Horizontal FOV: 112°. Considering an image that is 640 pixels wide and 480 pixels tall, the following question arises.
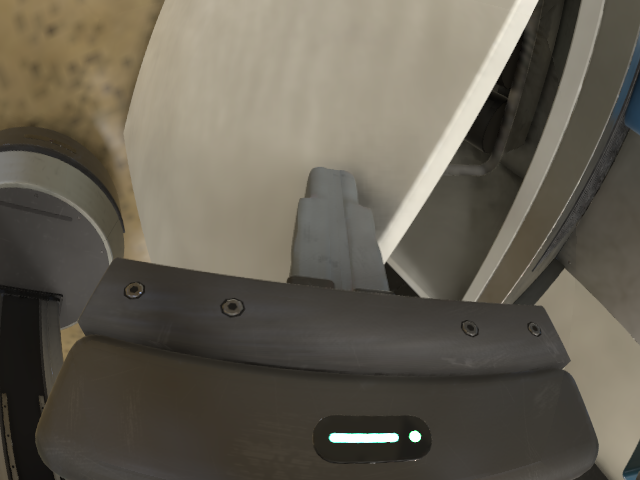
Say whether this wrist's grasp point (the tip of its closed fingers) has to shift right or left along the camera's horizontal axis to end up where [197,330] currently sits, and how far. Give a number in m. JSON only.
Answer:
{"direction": "left", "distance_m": 0.026}

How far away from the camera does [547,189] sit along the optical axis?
23.3 centimetres

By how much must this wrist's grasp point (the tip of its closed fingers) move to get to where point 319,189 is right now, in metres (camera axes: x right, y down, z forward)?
(-0.004, 0.005, -0.024)

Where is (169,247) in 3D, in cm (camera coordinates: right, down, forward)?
(-17.9, 0.9, 36.0)

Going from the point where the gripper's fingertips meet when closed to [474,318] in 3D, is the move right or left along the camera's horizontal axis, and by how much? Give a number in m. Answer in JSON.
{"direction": "right", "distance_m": 0.031}

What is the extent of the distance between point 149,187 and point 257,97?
31.1 cm

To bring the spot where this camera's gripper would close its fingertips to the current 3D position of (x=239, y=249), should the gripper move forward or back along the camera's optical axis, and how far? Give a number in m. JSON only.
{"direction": "forward", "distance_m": 0.083}

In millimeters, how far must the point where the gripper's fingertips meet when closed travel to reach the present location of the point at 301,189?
35

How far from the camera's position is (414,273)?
1.648 feet

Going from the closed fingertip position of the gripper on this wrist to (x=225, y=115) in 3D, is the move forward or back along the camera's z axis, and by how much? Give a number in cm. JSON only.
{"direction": "forward", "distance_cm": 10.7}

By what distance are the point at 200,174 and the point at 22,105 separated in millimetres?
699

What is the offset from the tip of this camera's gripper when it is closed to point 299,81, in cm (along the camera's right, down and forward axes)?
(-1.7, -7.3, 3.5)

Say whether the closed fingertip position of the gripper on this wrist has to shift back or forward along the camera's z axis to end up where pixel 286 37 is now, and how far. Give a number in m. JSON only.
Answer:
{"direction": "forward", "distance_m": 0.046}

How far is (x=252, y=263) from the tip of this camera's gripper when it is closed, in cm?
9.5

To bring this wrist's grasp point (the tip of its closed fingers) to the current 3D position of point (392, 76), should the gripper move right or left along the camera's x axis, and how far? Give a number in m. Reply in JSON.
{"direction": "right", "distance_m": 0.030}

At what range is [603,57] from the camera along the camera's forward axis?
13.8cm

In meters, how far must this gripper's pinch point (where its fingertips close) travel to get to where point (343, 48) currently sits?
0.08

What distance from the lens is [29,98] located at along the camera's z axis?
51.3 cm

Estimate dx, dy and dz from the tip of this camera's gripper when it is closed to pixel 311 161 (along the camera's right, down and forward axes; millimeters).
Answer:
(-9, -19, 26)
